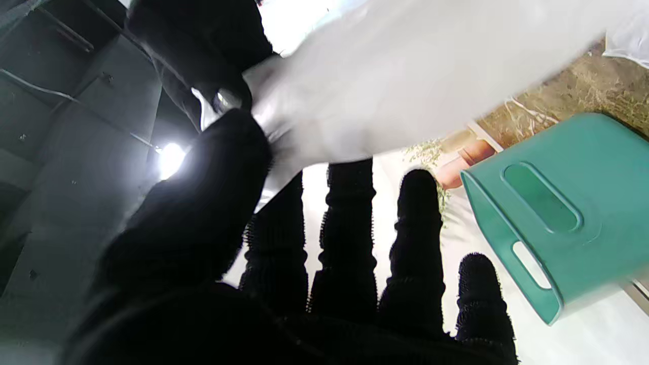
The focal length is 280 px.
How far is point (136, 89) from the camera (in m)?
3.041
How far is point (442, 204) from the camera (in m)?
0.701
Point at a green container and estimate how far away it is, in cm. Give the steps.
Location: (557, 191)
Endpoints: (534, 136), (620, 277)
Apparent size = √((620 - 534)² + (277 - 136)²) = 165 px
Actual size ≈ 14.7 cm
Depth = focal length · actual size / apparent size = 280 · 14.7 / 165 = 24.9 cm
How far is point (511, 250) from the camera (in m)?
0.457
